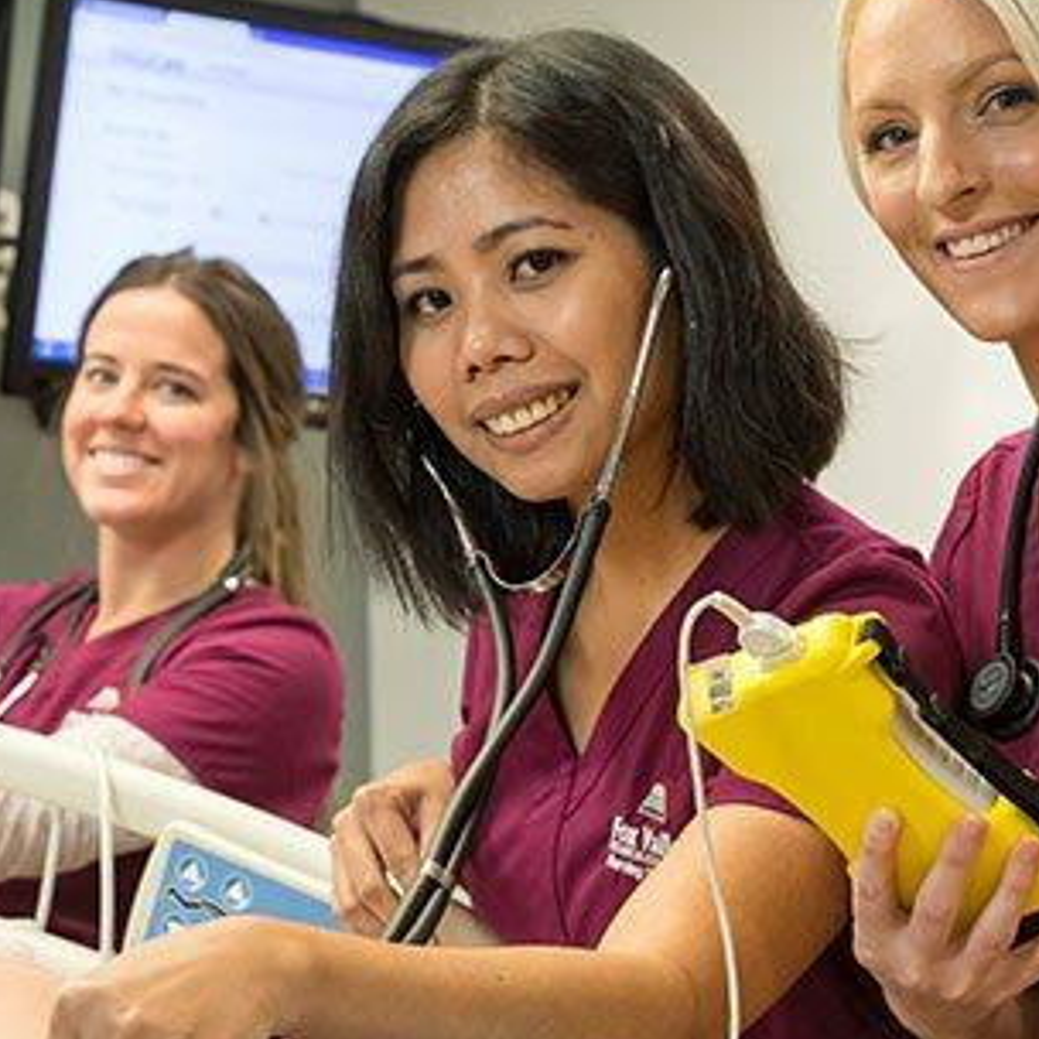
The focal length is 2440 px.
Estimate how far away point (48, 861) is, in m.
2.117
